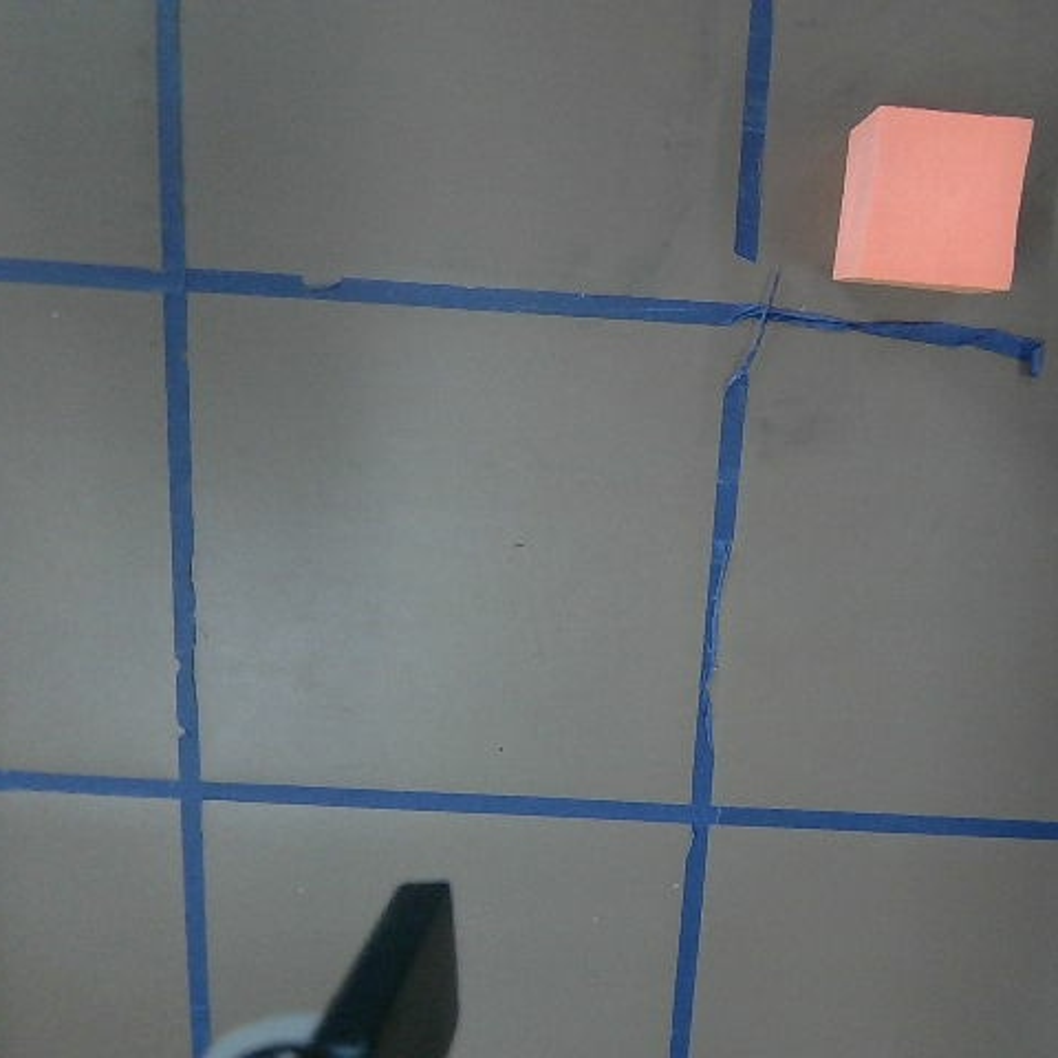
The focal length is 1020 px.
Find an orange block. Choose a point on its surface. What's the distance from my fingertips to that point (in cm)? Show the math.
Where the fingertips would meet: at (759, 901), depth ~ 16.0 cm
Orange block: at (931, 203), depth ~ 37.8 cm
Forward = object depth - fingertip depth = 37.8 - 16.0 = 21.8 cm
Right of the fingertips ~ 8.0 cm
Down from the fingertips ~ -17.9 cm
Distance = sqrt(forward**2 + right**2 + down**2) = sqrt(21.8**2 + 8.0**2 + (-17.9)**2) = 29.3 cm
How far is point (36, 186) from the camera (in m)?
0.424
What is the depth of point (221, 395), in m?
0.445
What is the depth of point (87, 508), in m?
0.454
